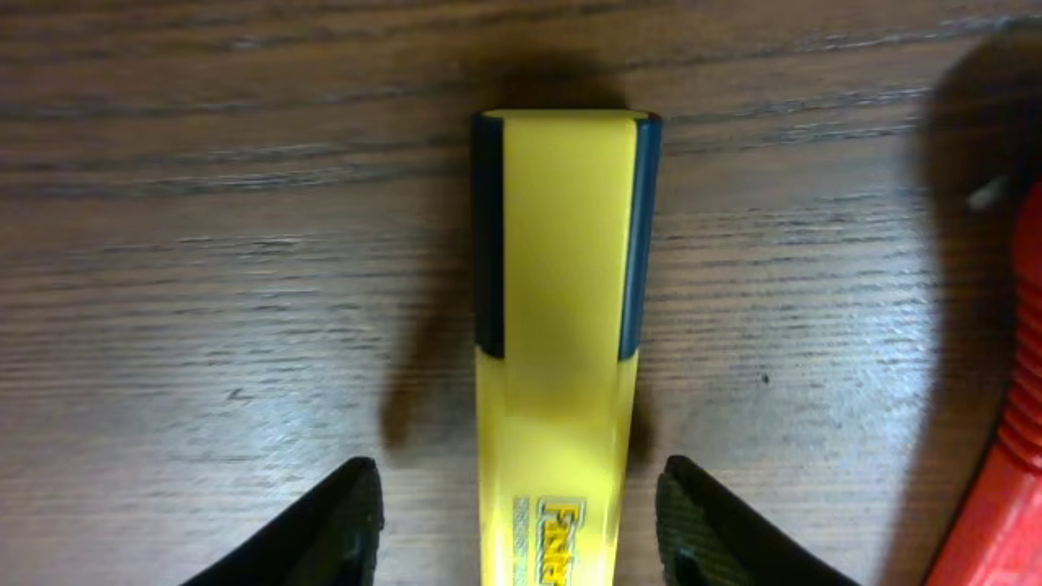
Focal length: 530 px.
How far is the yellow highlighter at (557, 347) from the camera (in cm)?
7.6
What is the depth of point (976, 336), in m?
0.087
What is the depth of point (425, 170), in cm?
7.8
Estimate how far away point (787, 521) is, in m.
0.106
